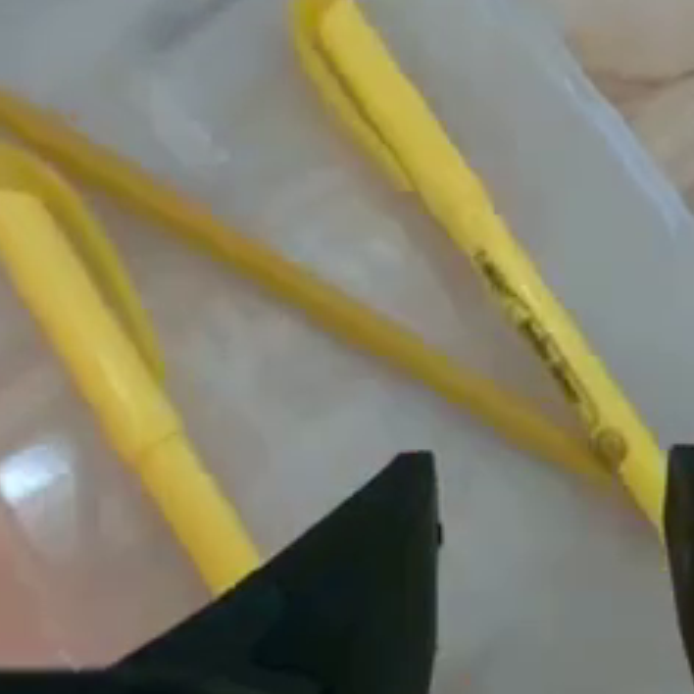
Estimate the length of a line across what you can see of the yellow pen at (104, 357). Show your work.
Actual size ≈ 1.6 cm
Opposite edges: (70, 377), (152, 330)
Apparent size = sqrt((152 - 70)^2 + (377 - 330)^2) = 95 px
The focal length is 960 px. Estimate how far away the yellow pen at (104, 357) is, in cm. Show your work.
Depth = focal length * actual size / apparent size = 960 * 1.6 / 95 = 16.2 cm
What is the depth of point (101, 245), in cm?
17.2
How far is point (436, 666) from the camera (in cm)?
17.4
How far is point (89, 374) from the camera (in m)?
0.162
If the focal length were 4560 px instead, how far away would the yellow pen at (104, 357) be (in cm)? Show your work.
Depth = focal length * actual size / apparent size = 4560 * 1.6 / 95 = 76.8 cm
